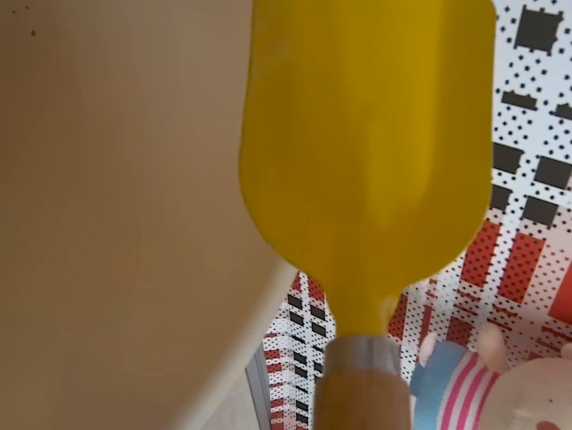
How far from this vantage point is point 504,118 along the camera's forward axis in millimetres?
278

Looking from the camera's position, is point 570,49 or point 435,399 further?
point 435,399

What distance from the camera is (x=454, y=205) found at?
113mm

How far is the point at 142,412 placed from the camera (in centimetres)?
12.9

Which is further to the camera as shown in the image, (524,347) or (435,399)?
(524,347)

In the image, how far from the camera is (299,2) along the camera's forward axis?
0.410 feet

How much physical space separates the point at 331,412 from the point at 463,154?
73 millimetres

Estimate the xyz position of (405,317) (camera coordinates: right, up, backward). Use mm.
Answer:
(126, -101, -438)

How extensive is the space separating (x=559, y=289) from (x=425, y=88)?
0.269 metres

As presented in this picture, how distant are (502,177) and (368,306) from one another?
240mm

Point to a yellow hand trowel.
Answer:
[369,128]

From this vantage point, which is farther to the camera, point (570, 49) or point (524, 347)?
point (524, 347)

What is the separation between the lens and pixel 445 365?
0.341 m

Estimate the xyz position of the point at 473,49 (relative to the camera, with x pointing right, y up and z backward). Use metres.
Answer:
(0.054, 0.044, -0.122)

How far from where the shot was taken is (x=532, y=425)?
0.271 meters

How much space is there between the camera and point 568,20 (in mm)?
231

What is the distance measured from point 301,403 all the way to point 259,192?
2.038 ft

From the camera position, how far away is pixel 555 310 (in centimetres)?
32.2
